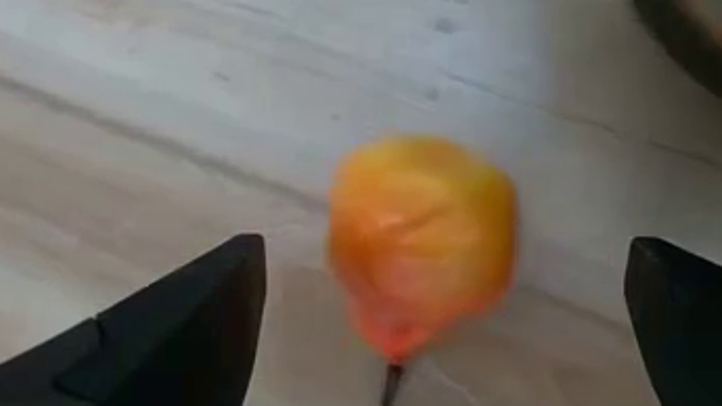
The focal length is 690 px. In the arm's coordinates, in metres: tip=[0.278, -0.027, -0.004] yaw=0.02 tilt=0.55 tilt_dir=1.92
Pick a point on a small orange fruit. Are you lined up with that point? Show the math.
Small orange fruit: pixel (423, 243)
Where the gripper would land: (452, 264)
Error right in the picture ≈ -0.003 m
Error up in the picture ≈ 0.003 m
Picture right, in the arm's axes = (cos(yaw), sin(yaw)) = (cos(0.02), sin(0.02)) = (1.000, 0.020)
Picture up, in the arm's axes = (-sin(yaw), cos(yaw)) = (-0.020, 1.000)
Move = error right × picture right + error up × picture up = -0.003 × (1.000, 0.020) + 0.003 × (-0.020, 1.000) = (-0.003, 0.003) m
New position = tip + move = (0.278, -0.027) + (-0.003, 0.003) = (0.275, -0.024) m
Distance to move = √((-0.003)² + 0.003²) = 0.004 m
Lined up (within 0.02 m)? 0.004 < 0.02, so yes
